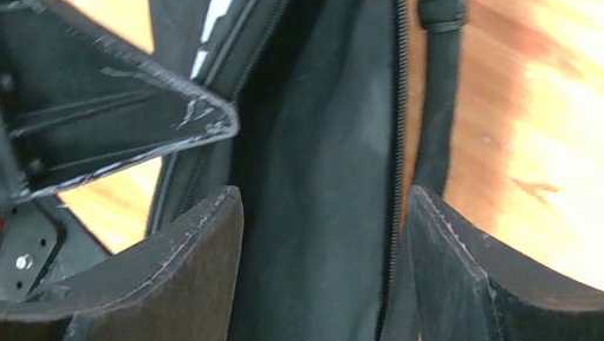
line length the surface at x=235, y=256 to the surface at x=593, y=60: 21 cm.
line length the surface at x=546, y=273 to the surface at x=475, y=212: 20 cm.
line length the surface at x=10, y=33 to the surface at x=201, y=319: 11 cm.
distance from camera to the surface at x=235, y=256: 14 cm.
depth reading for the surface at x=201, y=319: 11 cm.
